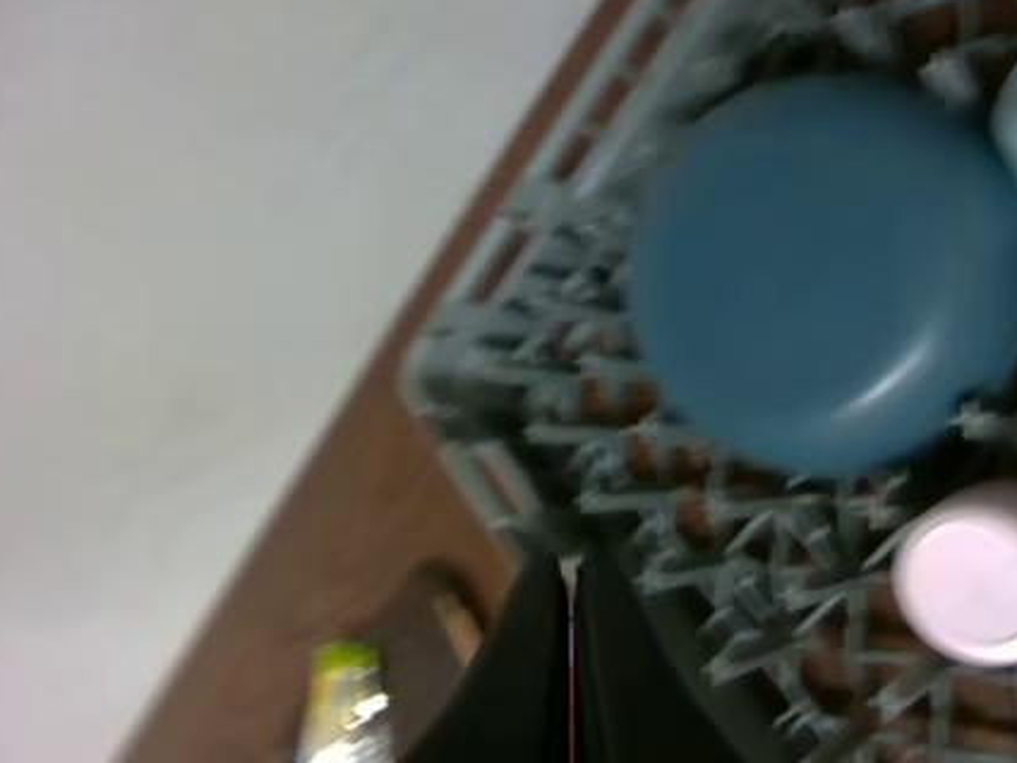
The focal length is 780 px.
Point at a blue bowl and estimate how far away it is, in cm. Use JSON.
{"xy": [835, 245], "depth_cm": 33.5}
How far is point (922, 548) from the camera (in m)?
0.341
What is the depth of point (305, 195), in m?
0.564
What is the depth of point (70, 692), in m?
0.791
